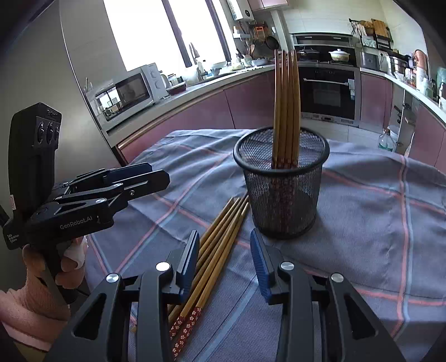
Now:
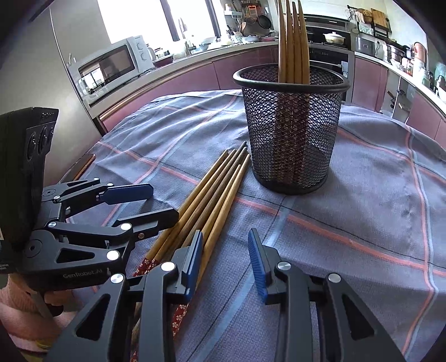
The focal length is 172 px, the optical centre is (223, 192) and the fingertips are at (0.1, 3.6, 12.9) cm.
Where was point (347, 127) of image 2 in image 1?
[339, 170]
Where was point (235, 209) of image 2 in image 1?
[235, 250]
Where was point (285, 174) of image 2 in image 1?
[275, 225]
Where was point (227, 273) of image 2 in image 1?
[227, 297]
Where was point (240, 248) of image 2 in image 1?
[238, 280]
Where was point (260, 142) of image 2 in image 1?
[258, 193]
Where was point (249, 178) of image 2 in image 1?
[249, 224]
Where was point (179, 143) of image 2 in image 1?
[194, 187]
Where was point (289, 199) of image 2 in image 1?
[278, 244]
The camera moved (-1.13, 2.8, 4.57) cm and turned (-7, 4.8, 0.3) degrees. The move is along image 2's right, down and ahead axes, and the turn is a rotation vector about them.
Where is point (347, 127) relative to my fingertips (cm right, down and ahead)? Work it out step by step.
In image 1: (339, 170)
Lens distortion: too large to triangulate
Depth: about 17.9 cm
Right of the camera: about 17.1 cm
Down from the camera: about -9.1 cm
Offset = (right, down, depth) - fingertips = (17.1, -9.1, 17.9) - (0.1, 3.6, 12.9) = (17.0, -12.7, 5.0) cm
Between the fingers? no
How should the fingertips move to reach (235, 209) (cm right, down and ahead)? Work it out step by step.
In image 1: (235, 250)
Lens distortion: too large to triangulate
Depth: about 14.8 cm
Right of the camera = (x - centre x) * depth / focal length = (235 - 223) * 14.8 / 172 = 1.0 cm
Down from the camera = (y - centre y) * depth / focal length = (209 - 192) * 14.8 / 172 = 1.5 cm
Offset = (right, down, depth) - fingertips = (1.0, 1.5, 14.8) - (0.1, 3.6, 12.9) = (0.9, -2.1, 1.9) cm
Between the fingers? no
